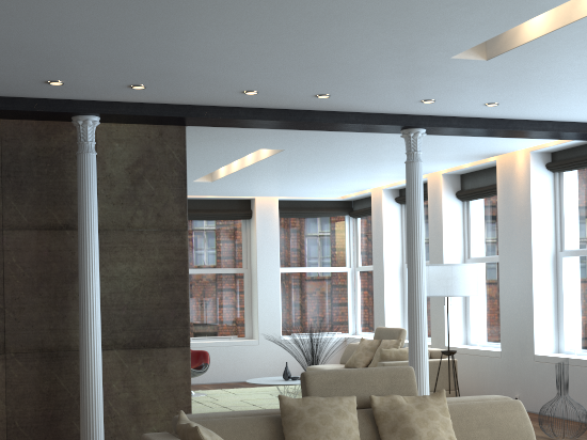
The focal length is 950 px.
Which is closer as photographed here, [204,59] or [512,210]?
[204,59]

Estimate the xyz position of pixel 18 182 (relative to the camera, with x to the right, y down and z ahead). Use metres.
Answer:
(-2.24, -0.31, 7.68)

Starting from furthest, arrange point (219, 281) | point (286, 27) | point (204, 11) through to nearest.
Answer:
point (219, 281) > point (286, 27) > point (204, 11)

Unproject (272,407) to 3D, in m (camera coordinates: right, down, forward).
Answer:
(-0.26, 2.33, 11.63)

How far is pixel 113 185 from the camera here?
7.95 metres

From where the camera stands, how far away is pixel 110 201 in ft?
26.0

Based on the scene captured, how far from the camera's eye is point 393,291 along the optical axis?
1458 cm

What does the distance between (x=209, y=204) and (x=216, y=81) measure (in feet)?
28.3

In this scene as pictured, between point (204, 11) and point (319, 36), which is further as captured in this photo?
point (319, 36)

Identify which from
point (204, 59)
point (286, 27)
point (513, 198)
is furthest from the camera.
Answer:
point (513, 198)

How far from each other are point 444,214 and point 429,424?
23.9ft

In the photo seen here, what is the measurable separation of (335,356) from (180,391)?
8026 mm

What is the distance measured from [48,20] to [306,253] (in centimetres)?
1106

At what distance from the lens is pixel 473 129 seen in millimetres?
8756

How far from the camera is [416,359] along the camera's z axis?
27.8 feet

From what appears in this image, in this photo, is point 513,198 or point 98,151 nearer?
point 98,151

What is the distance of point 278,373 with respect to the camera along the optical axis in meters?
15.4

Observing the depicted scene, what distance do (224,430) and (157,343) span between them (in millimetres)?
2491

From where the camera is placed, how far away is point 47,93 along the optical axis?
722 cm

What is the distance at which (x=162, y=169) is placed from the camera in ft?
26.6

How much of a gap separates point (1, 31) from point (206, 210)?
9982 mm

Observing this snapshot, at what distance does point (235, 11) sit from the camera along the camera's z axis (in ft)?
17.3

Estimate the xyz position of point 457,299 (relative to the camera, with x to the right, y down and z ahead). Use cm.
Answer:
(222, 108, 1287)
